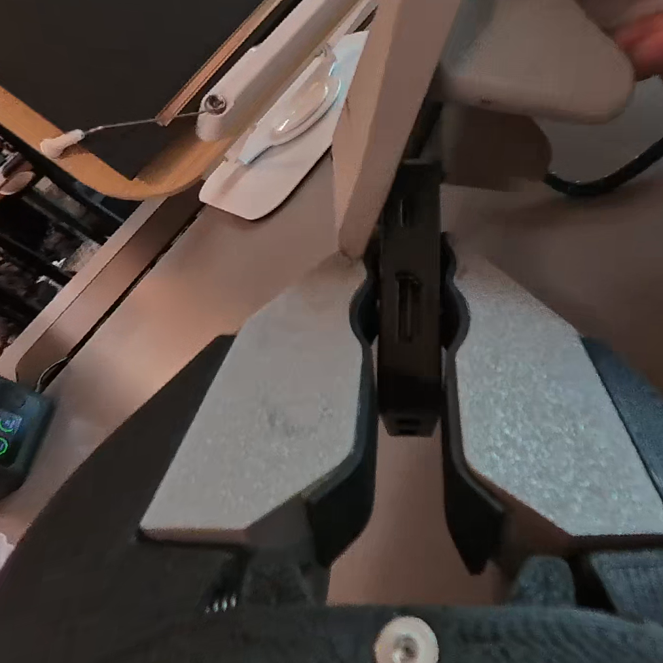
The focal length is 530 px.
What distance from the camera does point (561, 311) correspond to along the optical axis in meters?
0.189

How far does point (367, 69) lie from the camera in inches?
4.21

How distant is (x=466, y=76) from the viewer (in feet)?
0.348

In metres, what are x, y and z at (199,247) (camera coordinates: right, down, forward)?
(-0.103, -0.074, 0.453)

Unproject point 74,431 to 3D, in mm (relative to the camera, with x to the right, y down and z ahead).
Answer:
(-171, 64, 407)

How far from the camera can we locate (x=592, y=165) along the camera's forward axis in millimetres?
215

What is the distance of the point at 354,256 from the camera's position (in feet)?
0.380

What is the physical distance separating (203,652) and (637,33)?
0.513 ft

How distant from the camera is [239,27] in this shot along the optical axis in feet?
1.014

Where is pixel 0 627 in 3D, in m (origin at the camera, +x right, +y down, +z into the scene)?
(-0.033, 0.030, 0.065)

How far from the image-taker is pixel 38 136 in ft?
1.003

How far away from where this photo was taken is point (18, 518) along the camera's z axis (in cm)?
38.8

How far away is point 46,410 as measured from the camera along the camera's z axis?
17.48 inches
